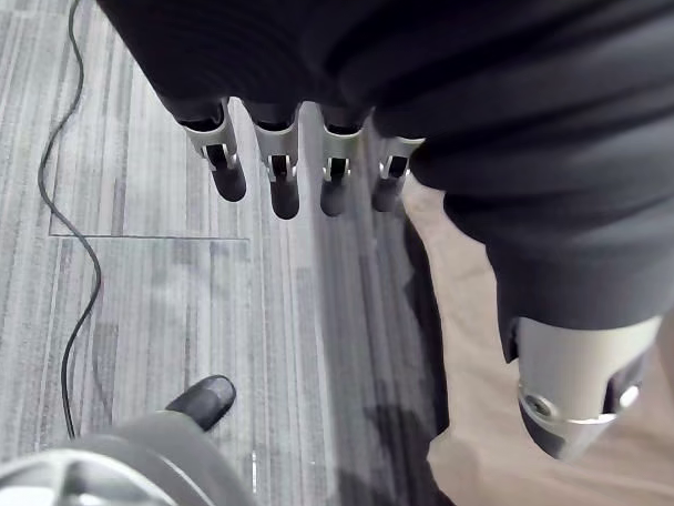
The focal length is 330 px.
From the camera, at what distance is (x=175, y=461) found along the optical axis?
15.4 centimetres

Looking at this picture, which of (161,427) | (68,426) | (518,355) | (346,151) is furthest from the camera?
(68,426)

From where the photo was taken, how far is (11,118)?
640mm

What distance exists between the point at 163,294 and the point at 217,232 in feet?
0.47

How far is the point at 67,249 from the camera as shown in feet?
1.93

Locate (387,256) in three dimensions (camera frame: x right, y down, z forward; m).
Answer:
(0.106, 0.009, 0.702)

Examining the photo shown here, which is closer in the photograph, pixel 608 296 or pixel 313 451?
pixel 608 296

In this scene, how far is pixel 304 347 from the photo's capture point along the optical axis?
2.012 ft

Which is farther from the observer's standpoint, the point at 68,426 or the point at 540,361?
the point at 68,426

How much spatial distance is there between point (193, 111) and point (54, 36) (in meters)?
0.91

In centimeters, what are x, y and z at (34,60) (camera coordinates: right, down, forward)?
(-59.7, -38.0, 68.5)

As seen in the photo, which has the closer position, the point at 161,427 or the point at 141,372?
the point at 161,427

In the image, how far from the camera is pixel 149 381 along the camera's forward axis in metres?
0.55

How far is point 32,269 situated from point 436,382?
725 mm

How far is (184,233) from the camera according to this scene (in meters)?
0.64

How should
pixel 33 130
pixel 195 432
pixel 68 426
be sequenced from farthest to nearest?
pixel 33 130 > pixel 68 426 > pixel 195 432

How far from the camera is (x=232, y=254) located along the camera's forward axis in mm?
642

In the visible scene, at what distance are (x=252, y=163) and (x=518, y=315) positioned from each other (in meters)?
0.70

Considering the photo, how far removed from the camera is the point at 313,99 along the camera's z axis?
0.08m

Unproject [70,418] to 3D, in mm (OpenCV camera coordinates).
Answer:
(-397, 247, 512)

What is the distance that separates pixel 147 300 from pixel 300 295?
260 mm

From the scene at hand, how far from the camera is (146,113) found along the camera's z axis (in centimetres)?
69.6

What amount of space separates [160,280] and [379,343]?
414 mm
